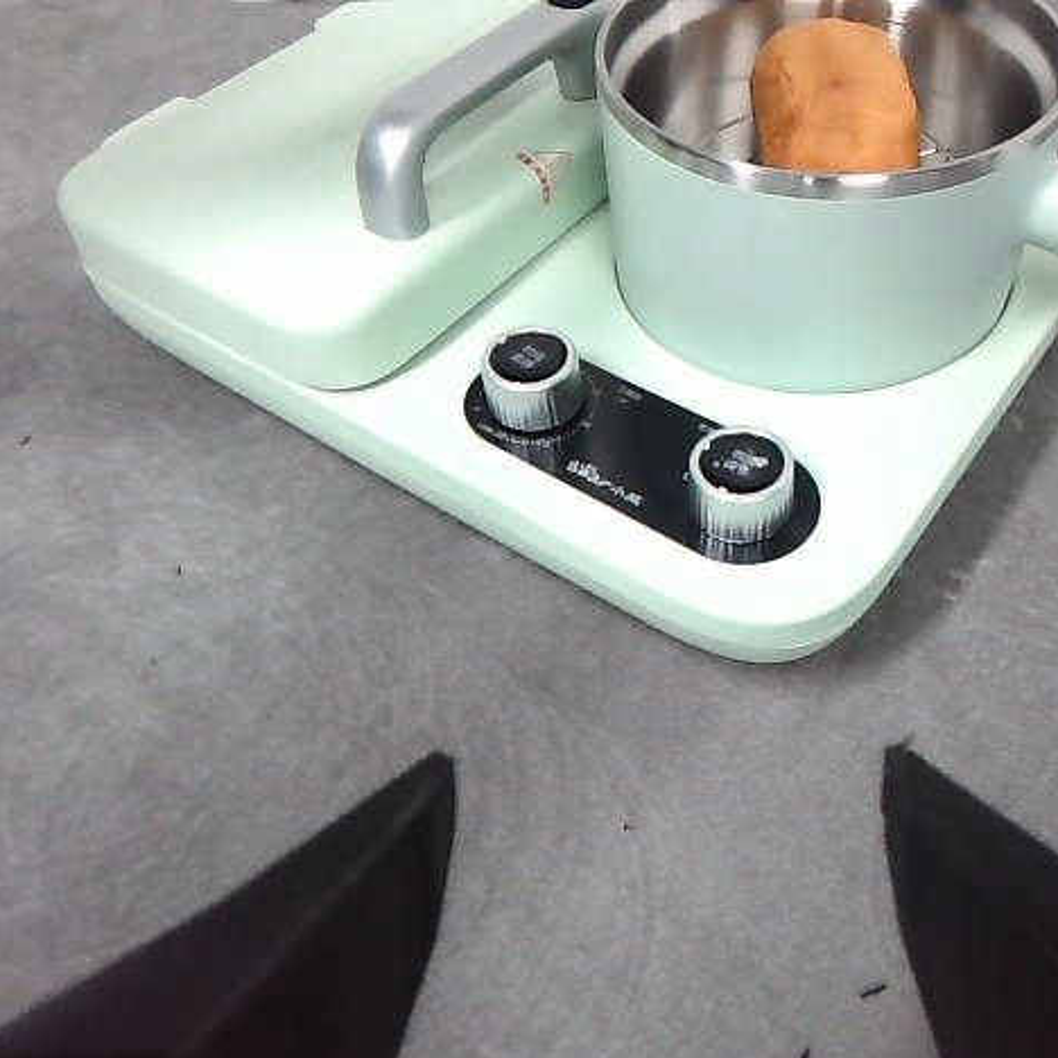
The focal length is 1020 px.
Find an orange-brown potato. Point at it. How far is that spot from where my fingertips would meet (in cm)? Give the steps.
Where the fingertips would meet: at (672, 784), depth ≈ 12.3 cm
Orange-brown potato: at (835, 107), depth ≈ 33.1 cm
Forward = object depth - fingertip depth = 33.1 - 12.3 = 20.8 cm
Right of the fingertips ≈ 5.4 cm
Down from the fingertips ≈ -17.0 cm
Straight-line distance = sqrt(forward^2 + right^2 + down^2) = sqrt(20.8^2 + 5.4^2 + (-17.0)^2) = 27.4 cm
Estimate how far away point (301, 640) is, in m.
0.36
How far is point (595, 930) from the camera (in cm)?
30.1
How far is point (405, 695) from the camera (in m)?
0.35
